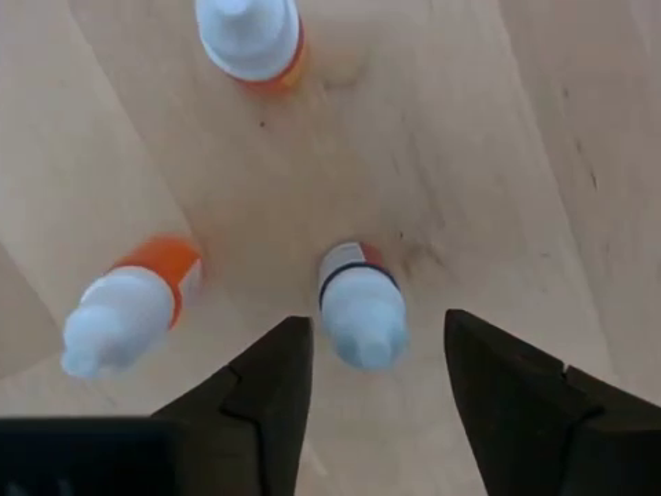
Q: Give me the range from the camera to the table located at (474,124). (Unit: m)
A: It's about 0.110 meters away.
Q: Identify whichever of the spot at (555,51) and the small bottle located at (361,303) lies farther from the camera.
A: Looks like the spot at (555,51).
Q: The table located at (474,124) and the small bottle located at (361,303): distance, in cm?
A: Approximately 5.7 centimeters.
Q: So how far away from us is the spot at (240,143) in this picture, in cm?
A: 11.0 centimeters or so.
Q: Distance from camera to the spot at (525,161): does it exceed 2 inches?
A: yes
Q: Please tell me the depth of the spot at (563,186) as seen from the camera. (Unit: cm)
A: Roughly 11.4 centimeters.
